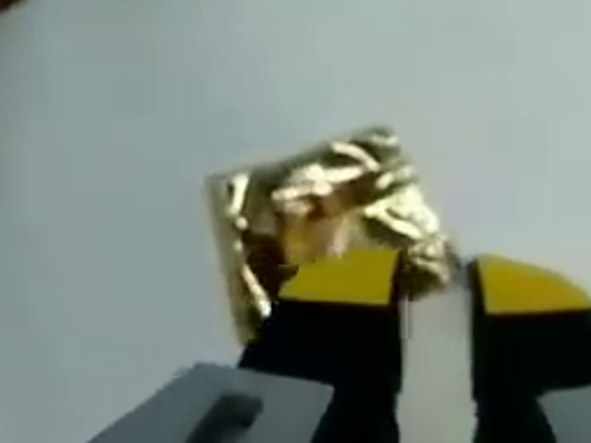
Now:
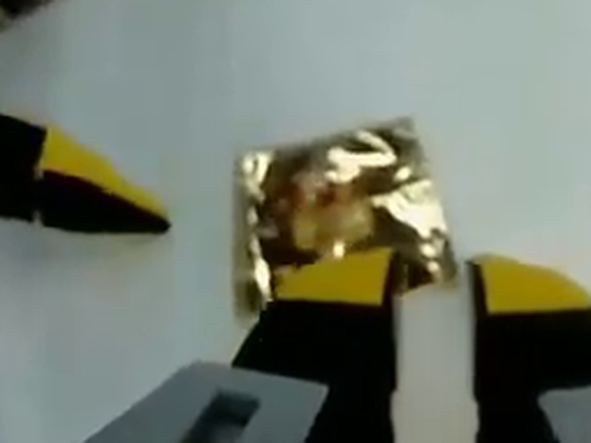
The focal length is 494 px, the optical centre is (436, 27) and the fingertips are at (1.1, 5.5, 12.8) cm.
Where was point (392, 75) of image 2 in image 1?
[359, 82]
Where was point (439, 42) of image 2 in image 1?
[401, 47]
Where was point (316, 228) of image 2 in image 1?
[305, 244]
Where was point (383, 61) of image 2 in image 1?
[348, 68]
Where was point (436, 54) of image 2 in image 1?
[401, 59]
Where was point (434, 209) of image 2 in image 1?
[425, 213]
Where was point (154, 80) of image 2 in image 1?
[117, 87]
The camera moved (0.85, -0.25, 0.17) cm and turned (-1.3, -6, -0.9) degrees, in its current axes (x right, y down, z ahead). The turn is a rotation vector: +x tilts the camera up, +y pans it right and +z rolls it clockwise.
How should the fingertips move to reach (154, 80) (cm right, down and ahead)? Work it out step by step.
Same point in image 1: (117, 87)
Lens distortion: too large to triangulate
Depth by eye: about 19.8 cm
Right of the camera: about -12.9 cm
Down from the camera: about 2.4 cm
From the fingertips = (right, down, depth) - fingertips = (-12.9, 2.4, 19.8) - (1.1, 5.5, 12.8) = (-14.0, -3.1, 7.0) cm
If I closed now, would that point be between the fingertips? no
